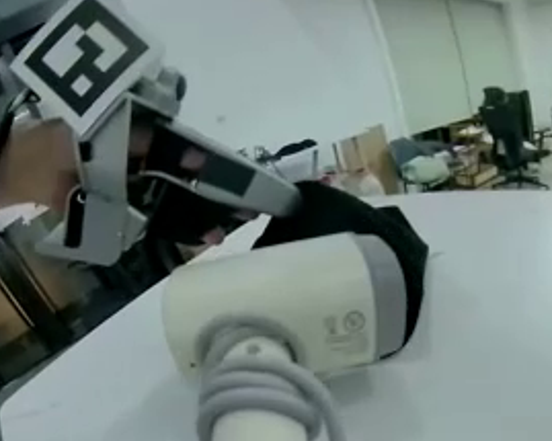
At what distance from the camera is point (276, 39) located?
8.908ft

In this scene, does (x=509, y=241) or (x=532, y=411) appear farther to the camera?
(x=509, y=241)

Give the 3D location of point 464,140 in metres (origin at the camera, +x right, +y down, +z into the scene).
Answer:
(2.351, -1.127, 3.767)

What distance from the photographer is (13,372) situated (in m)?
2.143

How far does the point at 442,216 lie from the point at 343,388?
0.333m

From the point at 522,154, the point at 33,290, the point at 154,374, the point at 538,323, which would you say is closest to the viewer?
the point at 538,323

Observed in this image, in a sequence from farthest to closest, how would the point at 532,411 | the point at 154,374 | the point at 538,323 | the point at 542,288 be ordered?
the point at 154,374 > the point at 542,288 > the point at 538,323 > the point at 532,411

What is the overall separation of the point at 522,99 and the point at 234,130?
13.236 ft

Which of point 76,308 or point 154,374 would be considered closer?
point 154,374

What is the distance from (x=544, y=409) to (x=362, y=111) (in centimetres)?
334.8

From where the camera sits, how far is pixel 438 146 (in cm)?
370.1

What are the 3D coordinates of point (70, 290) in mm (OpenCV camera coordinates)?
(-1811, 513, 2396)

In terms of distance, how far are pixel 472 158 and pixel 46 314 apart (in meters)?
4.902

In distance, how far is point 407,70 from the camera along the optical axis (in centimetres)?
354.2

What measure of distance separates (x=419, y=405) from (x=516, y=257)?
217mm

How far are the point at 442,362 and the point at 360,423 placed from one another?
0.077m

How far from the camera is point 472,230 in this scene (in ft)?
1.202

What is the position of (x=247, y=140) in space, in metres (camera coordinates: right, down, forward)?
(-0.237, -0.680, 2.709)

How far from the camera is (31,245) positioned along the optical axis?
7.394 feet

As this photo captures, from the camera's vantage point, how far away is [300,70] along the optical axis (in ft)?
9.325

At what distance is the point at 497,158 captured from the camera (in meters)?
3.114

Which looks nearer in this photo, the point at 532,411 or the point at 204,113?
the point at 532,411

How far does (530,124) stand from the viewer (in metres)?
3.940
